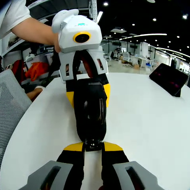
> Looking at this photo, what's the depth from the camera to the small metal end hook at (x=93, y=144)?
0.11 m
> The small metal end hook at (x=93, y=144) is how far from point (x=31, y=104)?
0.27 m
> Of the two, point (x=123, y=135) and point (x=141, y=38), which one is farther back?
Point (x=141, y=38)
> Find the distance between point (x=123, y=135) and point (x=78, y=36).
0.18 m
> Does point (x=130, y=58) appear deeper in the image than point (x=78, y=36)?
Yes
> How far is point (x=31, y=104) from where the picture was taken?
0.24 m
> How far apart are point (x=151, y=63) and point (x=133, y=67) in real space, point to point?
1.24 m
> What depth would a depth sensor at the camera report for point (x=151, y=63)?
3.51 m
